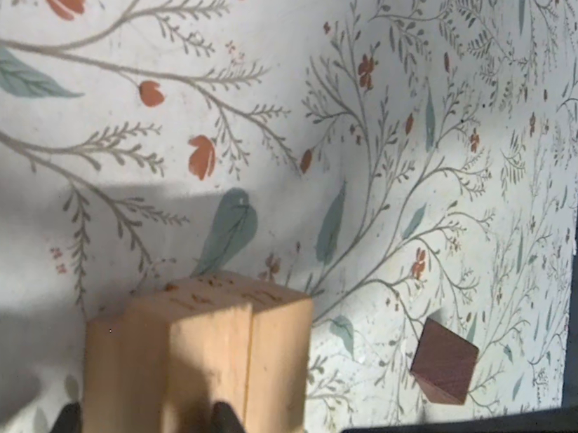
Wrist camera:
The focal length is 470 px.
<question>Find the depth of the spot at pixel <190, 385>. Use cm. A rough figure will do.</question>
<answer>10</answer>
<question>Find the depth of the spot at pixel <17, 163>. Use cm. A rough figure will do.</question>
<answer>8</answer>
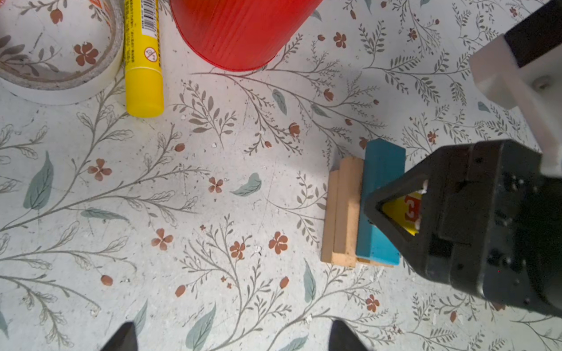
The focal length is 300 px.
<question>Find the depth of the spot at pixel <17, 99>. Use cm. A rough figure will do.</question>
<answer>17</answer>
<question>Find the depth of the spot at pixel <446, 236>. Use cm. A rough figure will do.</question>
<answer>16</answer>
